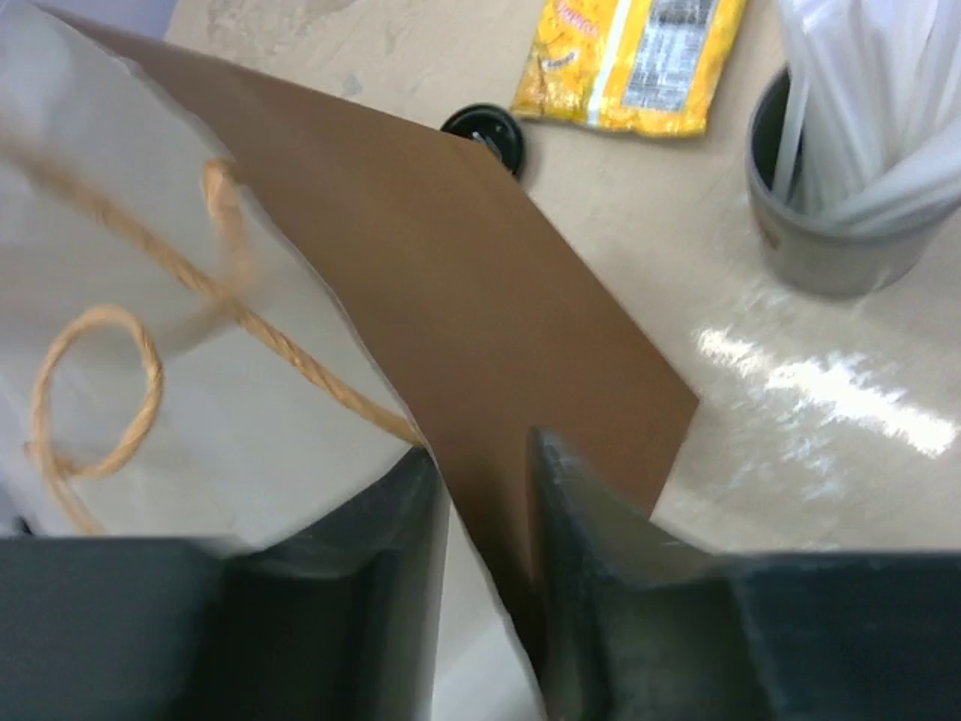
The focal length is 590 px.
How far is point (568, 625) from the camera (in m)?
0.078
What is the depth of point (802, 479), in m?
0.408
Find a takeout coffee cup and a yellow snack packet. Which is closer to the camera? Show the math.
Takeout coffee cup: at (808, 254), depth ≈ 32.2 cm
Yellow snack packet: at (635, 66), depth ≈ 45.7 cm
Depths: 32.2 < 45.7
Closer: takeout coffee cup
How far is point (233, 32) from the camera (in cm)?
71.2
